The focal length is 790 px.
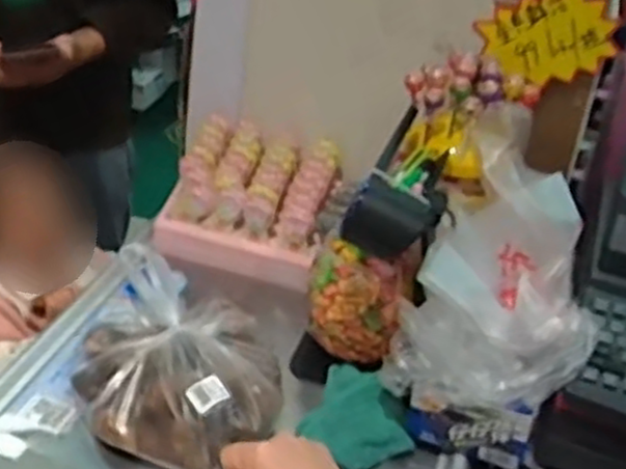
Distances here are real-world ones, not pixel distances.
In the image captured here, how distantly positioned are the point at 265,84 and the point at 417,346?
505 millimetres

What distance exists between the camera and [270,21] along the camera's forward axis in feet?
3.70

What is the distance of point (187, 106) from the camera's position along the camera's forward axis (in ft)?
3.94

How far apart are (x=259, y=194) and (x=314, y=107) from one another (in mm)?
164

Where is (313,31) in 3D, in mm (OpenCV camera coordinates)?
(0, -293, 1132)

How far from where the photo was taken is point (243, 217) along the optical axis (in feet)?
3.55

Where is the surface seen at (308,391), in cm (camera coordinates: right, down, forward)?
(-0.6, 18.6, 94.9)

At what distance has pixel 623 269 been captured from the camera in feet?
2.96

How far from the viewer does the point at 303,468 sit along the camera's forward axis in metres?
0.61

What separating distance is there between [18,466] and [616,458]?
60.3cm

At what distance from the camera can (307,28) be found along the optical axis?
3.707ft

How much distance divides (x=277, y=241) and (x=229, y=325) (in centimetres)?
18.4

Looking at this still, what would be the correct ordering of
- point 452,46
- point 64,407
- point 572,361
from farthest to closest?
point 452,46, point 64,407, point 572,361

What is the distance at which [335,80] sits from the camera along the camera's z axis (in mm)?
1141

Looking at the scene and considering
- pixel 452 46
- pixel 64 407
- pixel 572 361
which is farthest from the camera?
pixel 452 46

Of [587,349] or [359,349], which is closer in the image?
[587,349]

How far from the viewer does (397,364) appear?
839 mm

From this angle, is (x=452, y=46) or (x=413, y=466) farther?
(x=452, y=46)

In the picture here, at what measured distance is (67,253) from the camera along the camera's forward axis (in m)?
1.21

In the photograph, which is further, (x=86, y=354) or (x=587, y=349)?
(x=86, y=354)

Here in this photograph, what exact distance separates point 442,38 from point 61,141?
62.4 centimetres

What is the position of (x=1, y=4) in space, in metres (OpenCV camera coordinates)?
(-0.458, -0.338, 1.123)

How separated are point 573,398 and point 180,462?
15.65 inches
